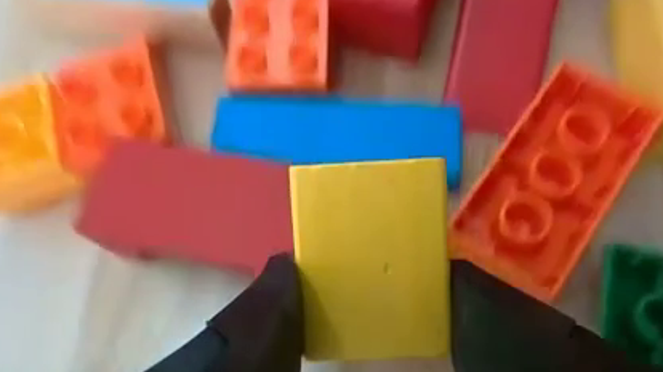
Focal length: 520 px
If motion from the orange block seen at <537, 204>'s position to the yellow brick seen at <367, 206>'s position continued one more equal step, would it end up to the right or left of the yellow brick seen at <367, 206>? Left
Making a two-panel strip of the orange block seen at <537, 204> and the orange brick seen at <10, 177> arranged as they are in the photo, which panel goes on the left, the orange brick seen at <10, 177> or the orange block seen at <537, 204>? The orange brick
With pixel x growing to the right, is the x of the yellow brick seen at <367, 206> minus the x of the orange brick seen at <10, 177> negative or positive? Positive
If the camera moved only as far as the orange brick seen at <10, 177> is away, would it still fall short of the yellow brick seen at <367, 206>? No
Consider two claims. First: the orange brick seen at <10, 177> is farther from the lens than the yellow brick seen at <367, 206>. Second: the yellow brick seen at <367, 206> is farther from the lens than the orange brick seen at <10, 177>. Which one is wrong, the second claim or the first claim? The second claim
